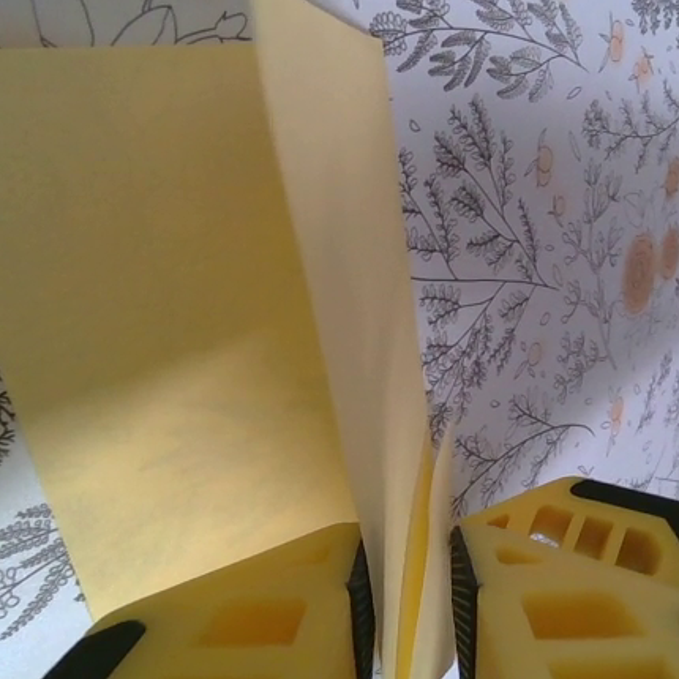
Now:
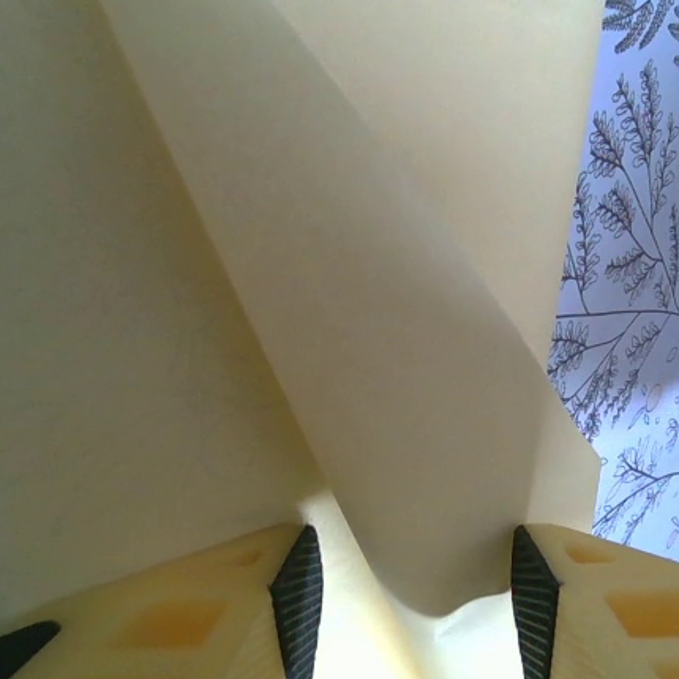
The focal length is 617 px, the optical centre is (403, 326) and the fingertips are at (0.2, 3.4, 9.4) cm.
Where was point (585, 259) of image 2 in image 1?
[446, 238]
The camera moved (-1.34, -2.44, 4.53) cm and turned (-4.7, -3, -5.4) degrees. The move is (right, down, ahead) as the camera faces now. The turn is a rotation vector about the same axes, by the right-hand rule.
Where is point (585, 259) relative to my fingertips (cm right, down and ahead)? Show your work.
Match in image 1: (446, 238)
Lens distortion: small
With the camera's turn undone = (446, 238) rotated by (4.7, 3, 5.4) degrees = (490, 191)
Disparity in x = 490 - 585 = -95 px
Pixels from centre = 490 - 403 = 87 px
Depth = (focal length * move right - pixels from centre * move ahead) / disparity = (617 * (-1.34) - 87 * 4.53) / (-95) = (-826.78 - 394.11) / (-95) = -1220.89 / (-95) = 12.9 cm
Right of the camera = (x - centre x) * depth / focal length = (585 - 403) * 12.9 / 617 = 3.8 cm
Down from the camera = (y - centre y) * depth / focal length = (259 - 326) * 12.9 / 617 = -1.4 cm
From the fingertips = (right, down, depth) - fingertips = (3.8, -1.4, 12.9) - (0.2, 3.4, 9.4) = (3.6, -4.8, 3.5) cm
Between the fingers? no
